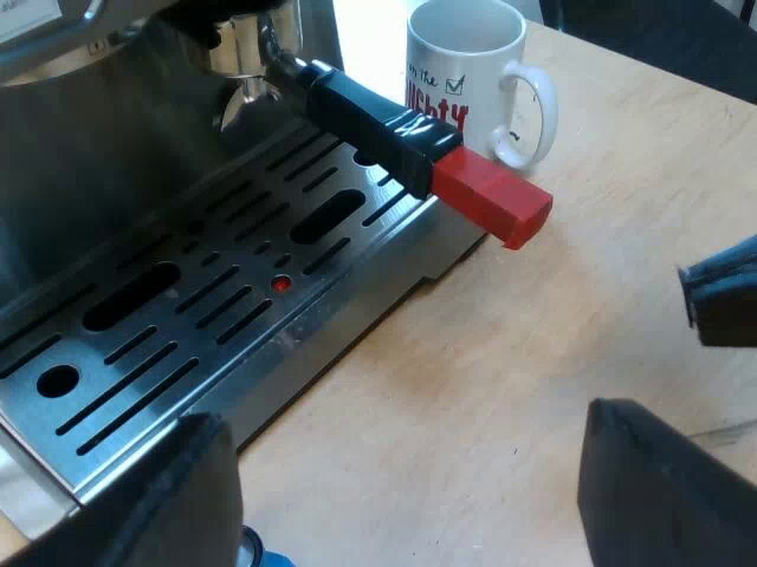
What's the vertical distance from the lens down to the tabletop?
338 mm
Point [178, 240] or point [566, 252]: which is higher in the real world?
point [178, 240]
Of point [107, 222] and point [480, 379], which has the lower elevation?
point [480, 379]
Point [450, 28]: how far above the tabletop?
74 mm
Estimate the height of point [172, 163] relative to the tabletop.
79 mm
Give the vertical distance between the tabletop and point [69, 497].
56 mm
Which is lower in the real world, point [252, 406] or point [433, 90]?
point [252, 406]
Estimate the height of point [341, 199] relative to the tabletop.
53 mm
